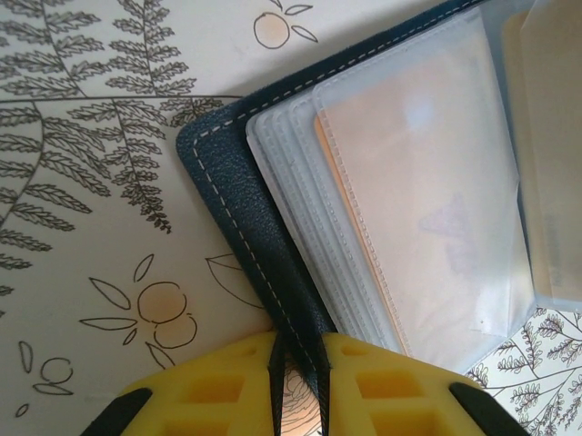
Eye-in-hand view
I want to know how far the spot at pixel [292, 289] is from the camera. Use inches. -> Approximately 3.5in.
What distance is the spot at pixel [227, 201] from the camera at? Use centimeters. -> Approximately 7.9cm.
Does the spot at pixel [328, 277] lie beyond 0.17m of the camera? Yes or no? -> No.
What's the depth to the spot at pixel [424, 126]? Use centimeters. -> Approximately 9.2cm.
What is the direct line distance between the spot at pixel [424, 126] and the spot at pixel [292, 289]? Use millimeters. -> Approximately 54mm.
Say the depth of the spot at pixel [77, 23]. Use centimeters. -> Approximately 6.5cm.
